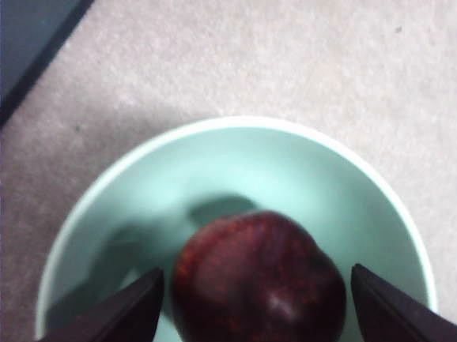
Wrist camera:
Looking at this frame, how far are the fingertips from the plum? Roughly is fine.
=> 2 cm from the fingertips.
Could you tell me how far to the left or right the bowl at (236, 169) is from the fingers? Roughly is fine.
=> 1 cm left, approximately.
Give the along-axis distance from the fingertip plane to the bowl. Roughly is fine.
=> About 4 cm.
